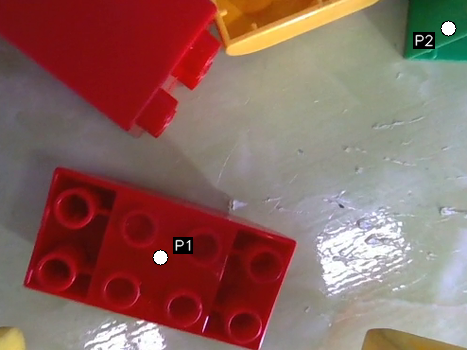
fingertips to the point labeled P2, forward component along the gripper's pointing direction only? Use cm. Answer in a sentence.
To be level with the point labeled P2, the gripper must still advance 3.5 centimeters.

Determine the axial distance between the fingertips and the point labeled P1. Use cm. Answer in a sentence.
Along where the gripper points, the separation between its tips and the point labeled P1 is 0.7 centimeters.

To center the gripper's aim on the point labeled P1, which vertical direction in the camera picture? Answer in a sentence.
In my own camera frame, to point at the point labeled P1 I have to go up.

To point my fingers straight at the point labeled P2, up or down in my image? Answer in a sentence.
In the wrist camera image, pointing straight at the point labeled P2 requires the gripper to move up.

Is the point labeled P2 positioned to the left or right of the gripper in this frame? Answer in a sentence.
Measured against the claw, the point labeled P2 lies right.

